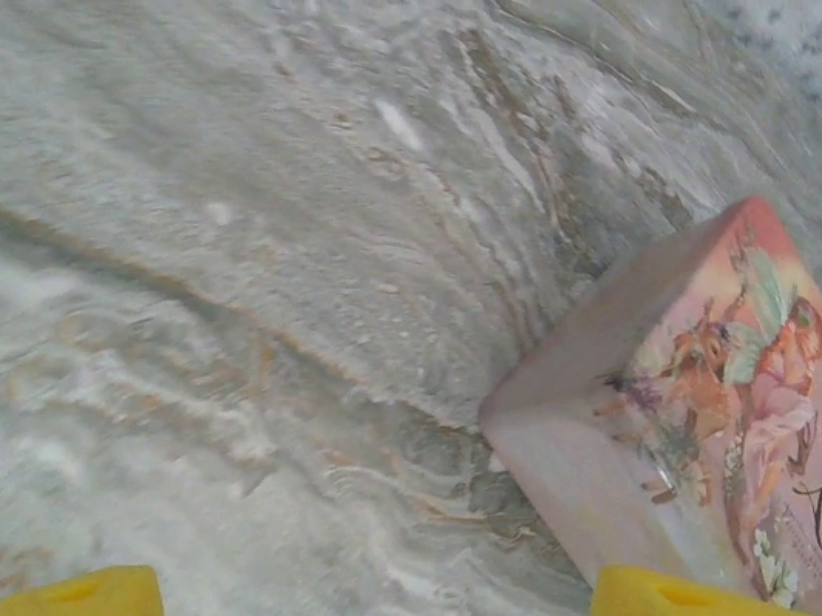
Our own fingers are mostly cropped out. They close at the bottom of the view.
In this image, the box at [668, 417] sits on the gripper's right.
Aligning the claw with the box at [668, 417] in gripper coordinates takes 12 centimeters to the right and 5 centimeters down.
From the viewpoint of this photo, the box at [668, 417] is 24 centimeters away.
